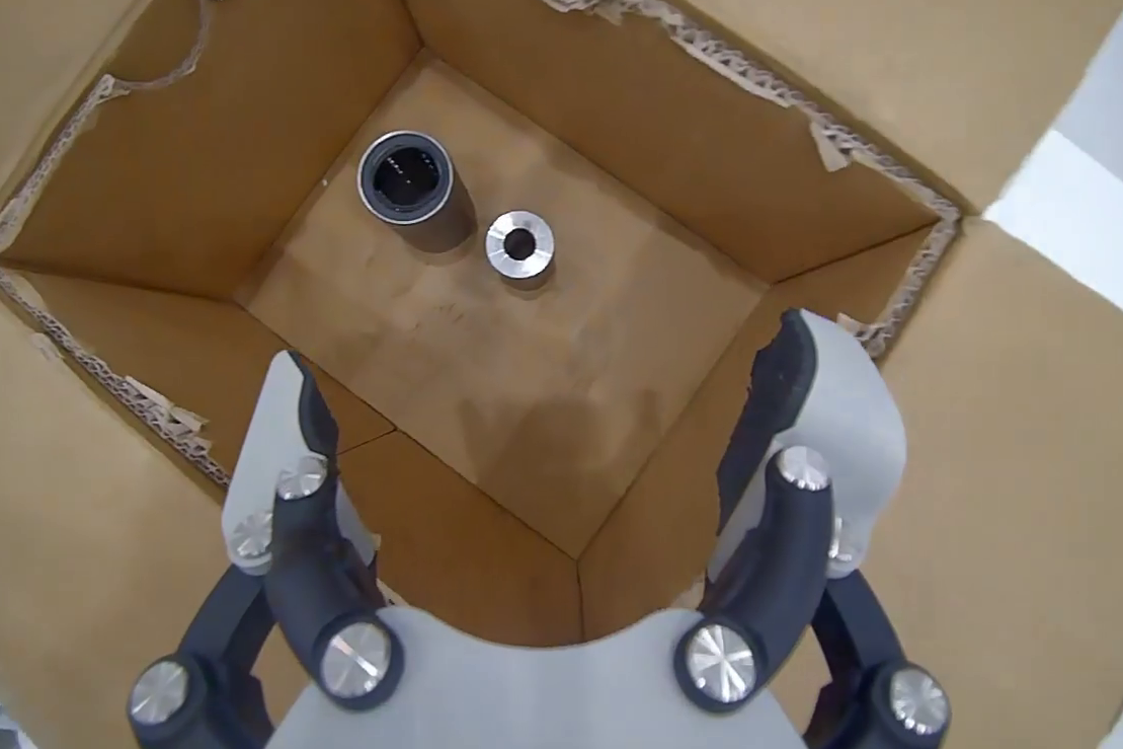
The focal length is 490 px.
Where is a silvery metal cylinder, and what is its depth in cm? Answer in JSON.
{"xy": [408, 181], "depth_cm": 27.3}
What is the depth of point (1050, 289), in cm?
15.4
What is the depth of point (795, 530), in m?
0.073
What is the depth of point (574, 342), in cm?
31.2
